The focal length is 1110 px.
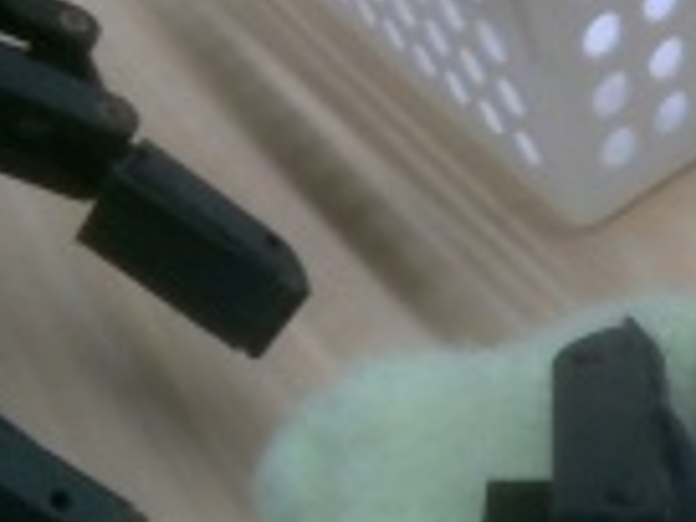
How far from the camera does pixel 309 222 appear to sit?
28.6 cm

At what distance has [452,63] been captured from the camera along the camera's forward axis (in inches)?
10.06

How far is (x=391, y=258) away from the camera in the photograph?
0.884 ft

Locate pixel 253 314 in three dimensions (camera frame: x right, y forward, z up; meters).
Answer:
(-0.017, 0.215, -0.010)

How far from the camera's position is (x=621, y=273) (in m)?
0.244

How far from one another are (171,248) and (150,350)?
68mm

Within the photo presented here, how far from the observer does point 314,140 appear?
0.999 feet

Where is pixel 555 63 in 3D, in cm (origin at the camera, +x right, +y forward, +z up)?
(4.0, 21.3, 3.8)

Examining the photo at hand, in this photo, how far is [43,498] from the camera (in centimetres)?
15.9

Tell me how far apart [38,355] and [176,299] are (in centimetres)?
7.9

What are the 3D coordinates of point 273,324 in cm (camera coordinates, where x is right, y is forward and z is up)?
(-1.3, 21.5, -1.2)

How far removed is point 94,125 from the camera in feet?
0.680

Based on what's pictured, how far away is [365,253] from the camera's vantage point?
10.74 inches

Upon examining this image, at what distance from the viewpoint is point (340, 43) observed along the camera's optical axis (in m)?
0.327
